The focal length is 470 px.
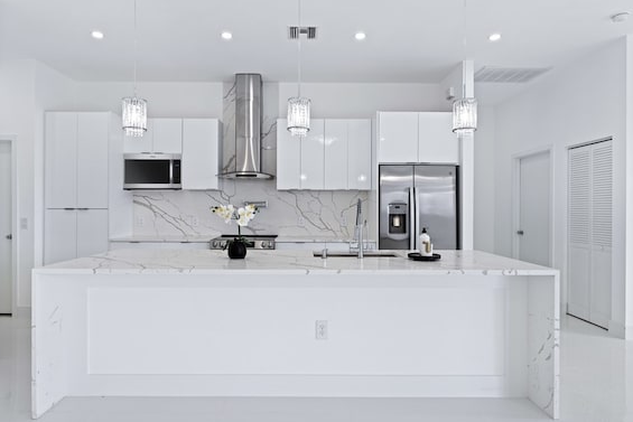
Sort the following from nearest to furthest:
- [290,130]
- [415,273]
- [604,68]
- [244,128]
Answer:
[415,273], [290,130], [604,68], [244,128]

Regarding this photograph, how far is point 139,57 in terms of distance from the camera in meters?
4.81

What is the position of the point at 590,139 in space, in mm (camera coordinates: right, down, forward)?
(2780, -727, 4851)

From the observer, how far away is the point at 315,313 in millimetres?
2936

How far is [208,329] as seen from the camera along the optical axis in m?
2.92

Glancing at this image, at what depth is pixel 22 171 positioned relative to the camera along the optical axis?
4.95 meters

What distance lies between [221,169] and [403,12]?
9.16 ft

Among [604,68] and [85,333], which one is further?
[604,68]

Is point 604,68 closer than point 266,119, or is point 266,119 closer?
point 604,68

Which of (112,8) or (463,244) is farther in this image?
(463,244)

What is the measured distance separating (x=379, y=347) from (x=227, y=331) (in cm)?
95

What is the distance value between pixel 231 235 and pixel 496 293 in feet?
11.1

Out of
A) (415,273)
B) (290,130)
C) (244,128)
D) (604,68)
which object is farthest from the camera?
(244,128)

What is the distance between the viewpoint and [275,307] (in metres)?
2.93

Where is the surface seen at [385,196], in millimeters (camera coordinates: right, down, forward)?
(748, -157, 5110)

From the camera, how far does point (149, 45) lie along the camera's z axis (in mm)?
4465

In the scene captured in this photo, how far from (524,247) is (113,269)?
5465 millimetres

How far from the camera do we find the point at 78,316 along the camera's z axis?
9.40 ft

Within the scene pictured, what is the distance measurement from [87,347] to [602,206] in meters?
4.72

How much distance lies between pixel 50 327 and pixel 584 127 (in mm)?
5114

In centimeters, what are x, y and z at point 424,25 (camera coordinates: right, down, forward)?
(92, -159, 406)

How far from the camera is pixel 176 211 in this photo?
583cm

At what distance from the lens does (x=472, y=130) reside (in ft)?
10.2
